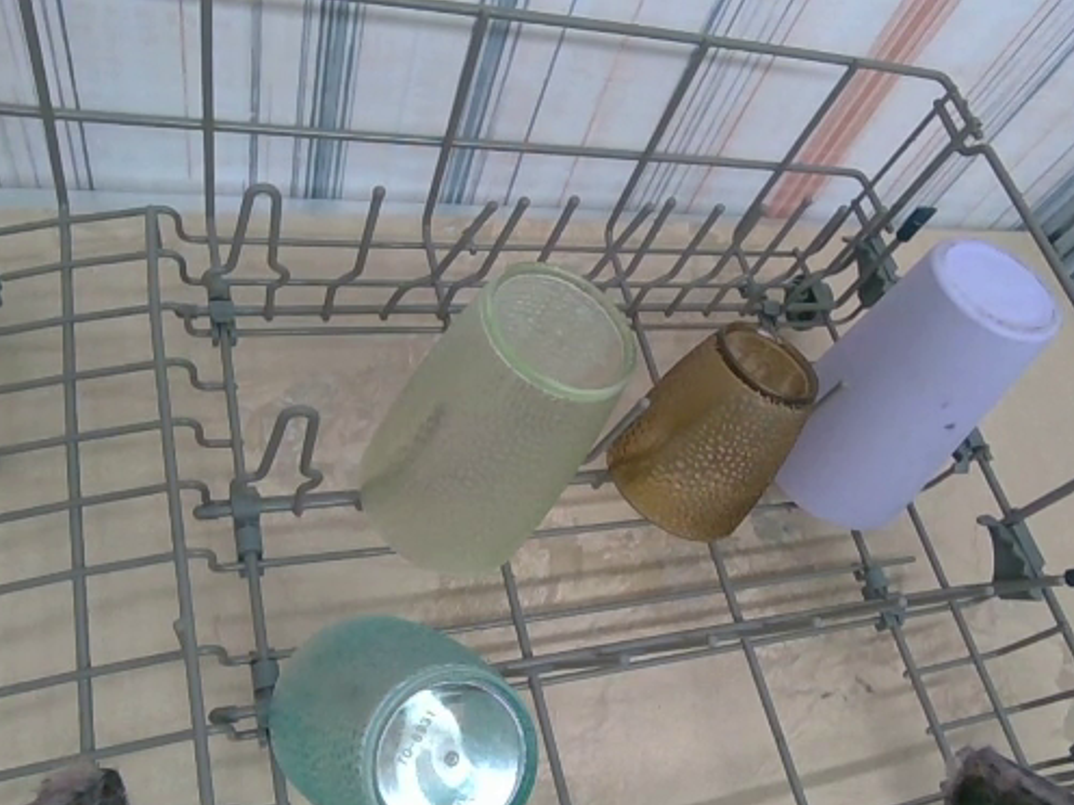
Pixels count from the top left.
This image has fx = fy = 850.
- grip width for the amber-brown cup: 6.4cm
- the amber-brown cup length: 9.7cm
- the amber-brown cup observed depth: 35.7cm
